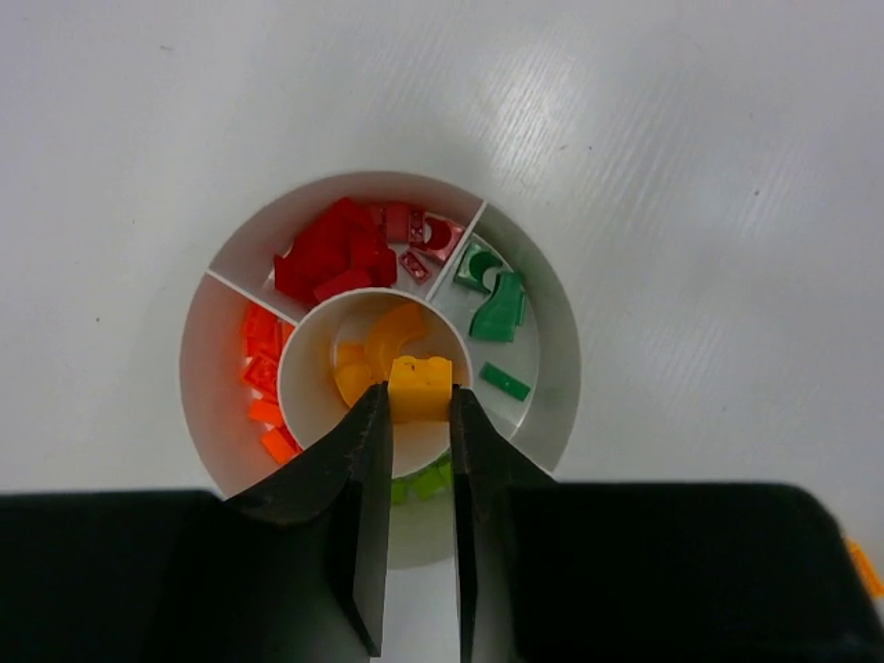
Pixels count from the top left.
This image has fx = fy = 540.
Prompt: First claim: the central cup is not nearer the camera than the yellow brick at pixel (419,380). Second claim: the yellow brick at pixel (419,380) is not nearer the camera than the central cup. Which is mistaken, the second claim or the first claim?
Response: the second claim

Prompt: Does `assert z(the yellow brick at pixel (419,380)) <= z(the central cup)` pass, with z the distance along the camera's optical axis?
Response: yes

